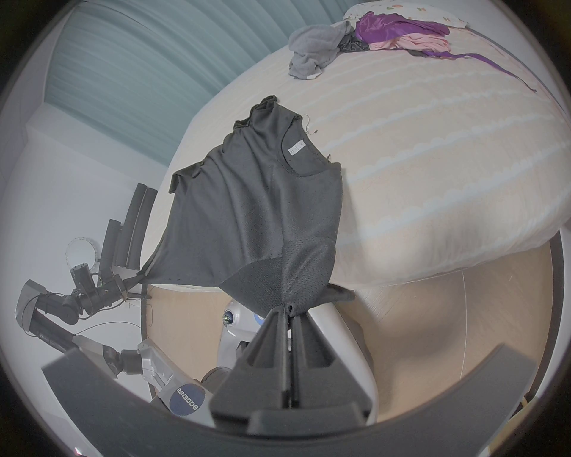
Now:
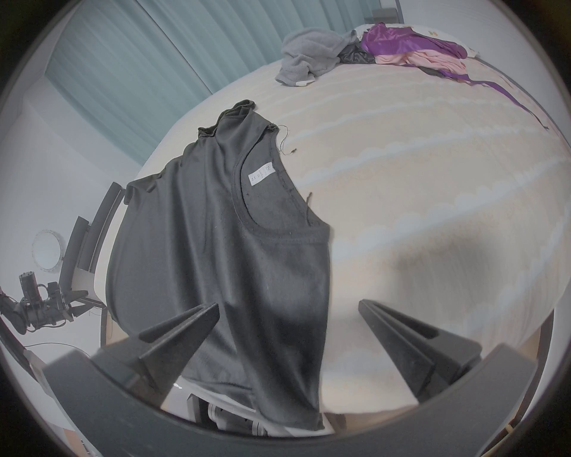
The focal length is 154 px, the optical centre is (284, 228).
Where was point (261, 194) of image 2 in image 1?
[299, 159]
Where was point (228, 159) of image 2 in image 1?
[269, 141]
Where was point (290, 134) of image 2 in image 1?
[311, 120]
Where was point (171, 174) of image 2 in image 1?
[218, 158]
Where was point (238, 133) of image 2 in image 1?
[271, 122]
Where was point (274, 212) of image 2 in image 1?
[310, 167]
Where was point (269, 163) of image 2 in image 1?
[301, 141]
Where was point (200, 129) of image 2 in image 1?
[236, 122]
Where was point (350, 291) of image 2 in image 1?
[355, 196]
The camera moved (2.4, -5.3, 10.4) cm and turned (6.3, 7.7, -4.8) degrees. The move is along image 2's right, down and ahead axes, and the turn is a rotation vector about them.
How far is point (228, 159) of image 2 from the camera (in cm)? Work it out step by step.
Match in image 1: (269, 141)
Lens distortion: too large to triangulate
Estimated depth ≈ 21.2 cm
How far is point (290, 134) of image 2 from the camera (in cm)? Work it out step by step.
Match in image 1: (311, 120)
Lens distortion: too large to triangulate
Estimated depth ≈ 18.7 cm
